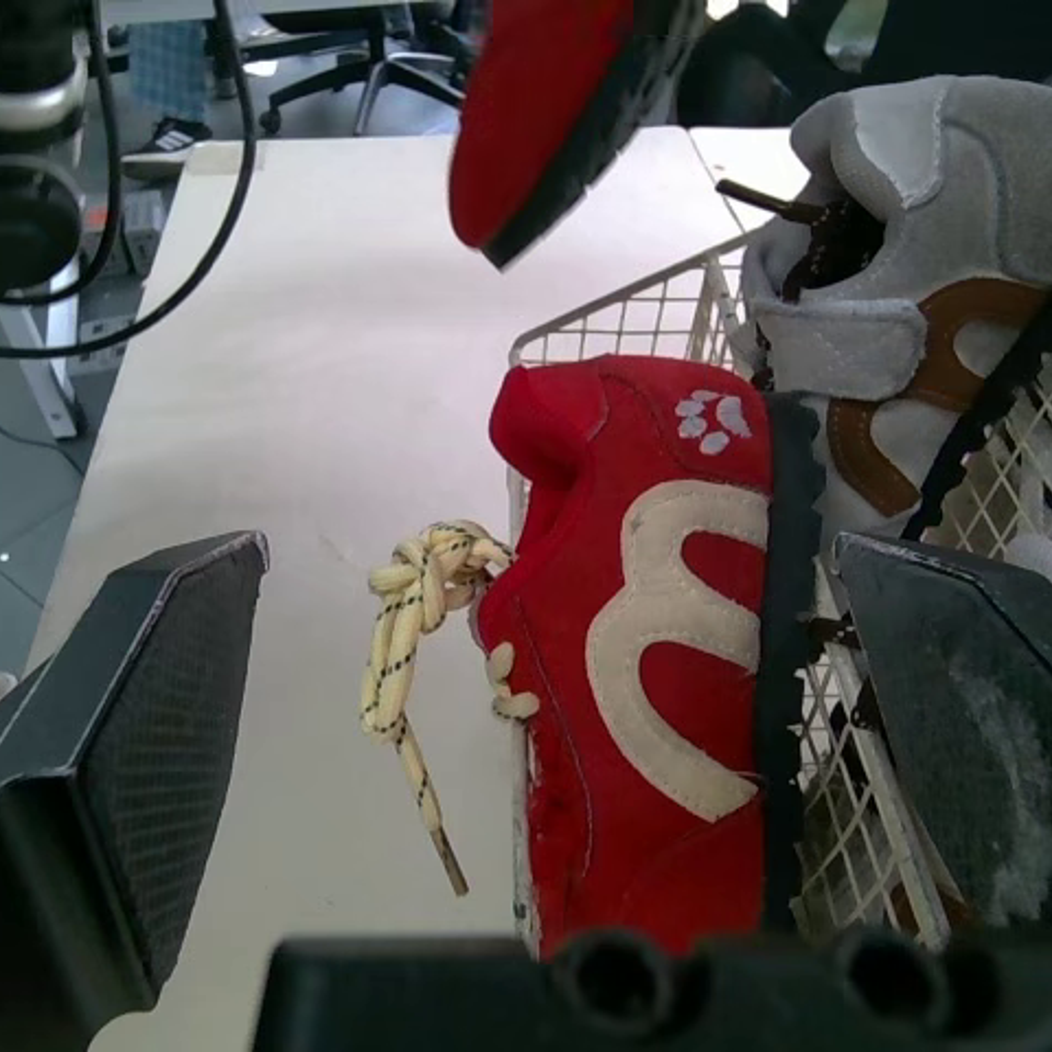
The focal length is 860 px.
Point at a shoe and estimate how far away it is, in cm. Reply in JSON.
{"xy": [947, 235], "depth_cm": 17.4}
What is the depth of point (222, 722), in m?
0.085
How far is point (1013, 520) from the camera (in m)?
0.240
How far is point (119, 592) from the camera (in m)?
0.075
